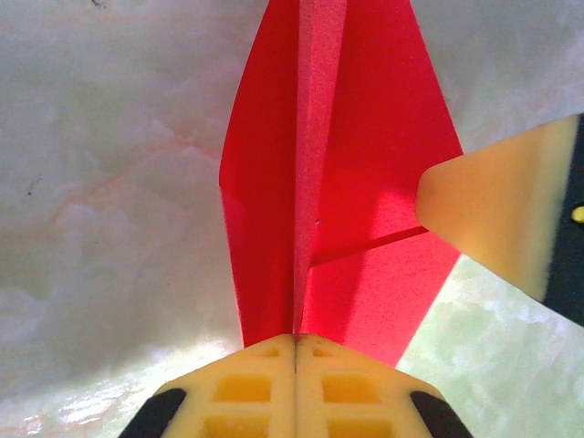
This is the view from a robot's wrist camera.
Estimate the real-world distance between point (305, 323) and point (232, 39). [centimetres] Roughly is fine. 9 centimetres.
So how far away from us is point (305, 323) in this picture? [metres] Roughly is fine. 0.12 metres.
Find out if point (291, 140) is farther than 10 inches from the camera No.
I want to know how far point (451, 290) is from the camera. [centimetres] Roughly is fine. 15 centimetres.
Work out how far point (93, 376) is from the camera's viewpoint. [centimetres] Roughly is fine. 10 centimetres.
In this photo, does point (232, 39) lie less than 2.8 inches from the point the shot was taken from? No.
